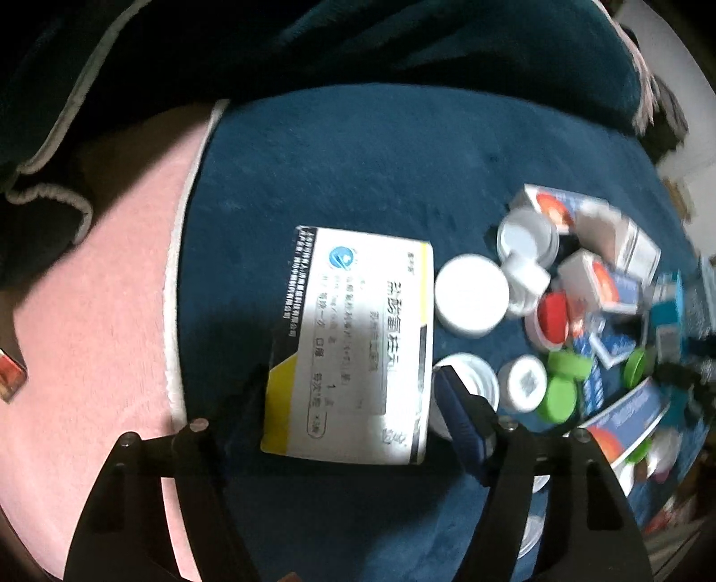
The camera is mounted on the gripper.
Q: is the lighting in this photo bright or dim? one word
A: dim
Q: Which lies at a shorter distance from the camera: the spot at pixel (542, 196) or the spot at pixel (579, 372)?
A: spot at pixel (579, 372)
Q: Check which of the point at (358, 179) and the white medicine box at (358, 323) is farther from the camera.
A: point at (358, 179)
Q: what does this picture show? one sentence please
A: a gripper's black fingers reach toward a medicine box on dark blue fabric, with a pile of bottle caps and small boxes off to the right.
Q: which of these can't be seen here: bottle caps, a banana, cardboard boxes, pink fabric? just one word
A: banana
